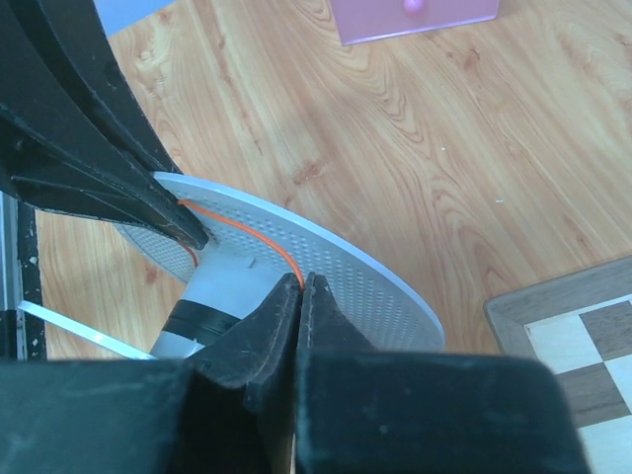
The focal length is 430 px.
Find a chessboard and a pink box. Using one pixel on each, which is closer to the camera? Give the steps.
Chessboard: at (626, 325), depth ≈ 25.5 cm
Pink box: at (370, 20), depth ≈ 40.1 cm
Comparison: 25.5 < 40.1
Answer: chessboard
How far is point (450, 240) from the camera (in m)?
0.327
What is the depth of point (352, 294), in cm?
18.4
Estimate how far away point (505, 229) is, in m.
0.320
